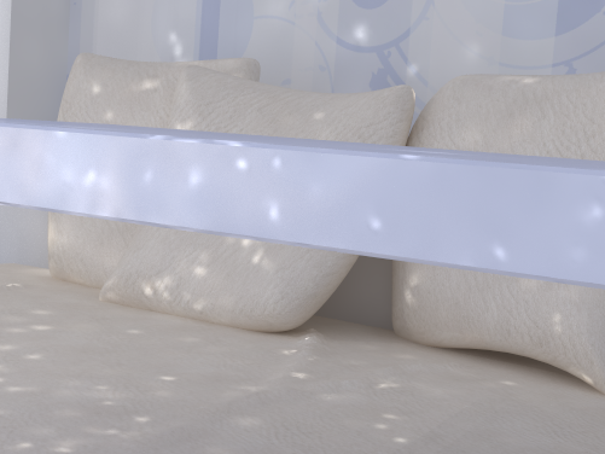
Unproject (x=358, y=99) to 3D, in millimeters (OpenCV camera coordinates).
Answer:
(100, -232, 1959)

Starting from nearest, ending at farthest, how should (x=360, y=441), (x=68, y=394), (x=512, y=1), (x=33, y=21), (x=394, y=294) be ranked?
(x=360, y=441) < (x=68, y=394) < (x=394, y=294) < (x=512, y=1) < (x=33, y=21)

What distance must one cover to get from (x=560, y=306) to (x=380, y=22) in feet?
2.81

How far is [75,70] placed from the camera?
7.80ft

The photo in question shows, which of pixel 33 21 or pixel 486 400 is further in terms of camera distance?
pixel 33 21

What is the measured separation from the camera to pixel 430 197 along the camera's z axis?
659 millimetres

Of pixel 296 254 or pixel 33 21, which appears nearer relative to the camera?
pixel 296 254

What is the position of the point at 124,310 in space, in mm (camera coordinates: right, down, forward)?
(-330, 156, 1973)

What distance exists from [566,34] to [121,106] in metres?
0.91

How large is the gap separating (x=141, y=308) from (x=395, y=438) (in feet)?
2.78

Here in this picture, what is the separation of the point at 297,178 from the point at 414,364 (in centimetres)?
101

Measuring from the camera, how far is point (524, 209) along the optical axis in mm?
629

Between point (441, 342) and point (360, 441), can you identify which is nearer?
point (360, 441)

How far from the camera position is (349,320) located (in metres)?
2.09

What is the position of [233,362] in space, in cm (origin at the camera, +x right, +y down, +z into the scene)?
(-10, 20, 161)

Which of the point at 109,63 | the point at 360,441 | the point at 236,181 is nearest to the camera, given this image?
the point at 236,181

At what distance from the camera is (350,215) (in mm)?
687

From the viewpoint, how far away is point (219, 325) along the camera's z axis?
1885 mm

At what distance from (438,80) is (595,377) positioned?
816 mm

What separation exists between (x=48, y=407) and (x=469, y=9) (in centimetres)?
126

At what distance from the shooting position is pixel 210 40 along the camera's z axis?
97.2 inches

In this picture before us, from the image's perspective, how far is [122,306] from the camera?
6.63 feet

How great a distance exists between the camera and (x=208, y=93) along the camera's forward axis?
2.07 meters
